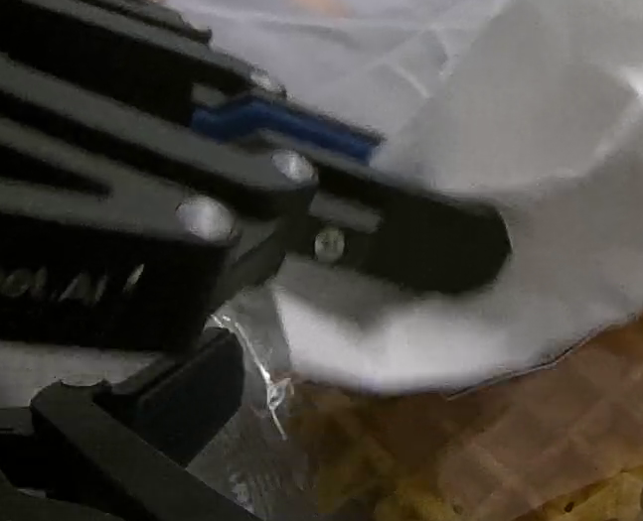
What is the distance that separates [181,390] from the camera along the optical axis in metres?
0.111

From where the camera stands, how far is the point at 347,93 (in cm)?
23.5

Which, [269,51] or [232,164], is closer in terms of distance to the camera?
[232,164]

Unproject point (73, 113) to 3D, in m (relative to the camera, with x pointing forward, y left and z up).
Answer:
(0.089, 0.032, 0.017)

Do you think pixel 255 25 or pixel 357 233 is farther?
pixel 255 25

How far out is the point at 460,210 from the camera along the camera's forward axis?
4.81 inches

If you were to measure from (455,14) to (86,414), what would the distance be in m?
0.216

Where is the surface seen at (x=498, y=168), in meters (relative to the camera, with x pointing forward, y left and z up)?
(0.127, -0.030, 0.016)

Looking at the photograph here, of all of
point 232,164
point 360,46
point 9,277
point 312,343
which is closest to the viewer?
point 9,277

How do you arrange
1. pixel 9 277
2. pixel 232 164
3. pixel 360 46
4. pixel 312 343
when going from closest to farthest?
pixel 9 277
pixel 232 164
pixel 312 343
pixel 360 46

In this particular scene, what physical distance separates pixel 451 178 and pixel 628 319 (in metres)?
0.042

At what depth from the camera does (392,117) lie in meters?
0.223

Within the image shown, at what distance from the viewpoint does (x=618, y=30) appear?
0.127 metres

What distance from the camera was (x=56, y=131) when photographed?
8.9 cm

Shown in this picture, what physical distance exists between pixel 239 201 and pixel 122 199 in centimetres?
2.0

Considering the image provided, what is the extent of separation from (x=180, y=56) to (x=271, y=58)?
0.430 ft

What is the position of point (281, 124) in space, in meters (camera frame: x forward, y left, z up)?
(0.126, 0.007, 0.023)

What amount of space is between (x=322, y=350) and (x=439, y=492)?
1.28 inches

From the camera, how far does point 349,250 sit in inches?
4.57

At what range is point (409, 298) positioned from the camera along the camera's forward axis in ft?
0.418

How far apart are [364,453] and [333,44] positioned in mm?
163

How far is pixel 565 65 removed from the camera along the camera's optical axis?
0.127 metres

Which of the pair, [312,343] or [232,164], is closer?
[232,164]
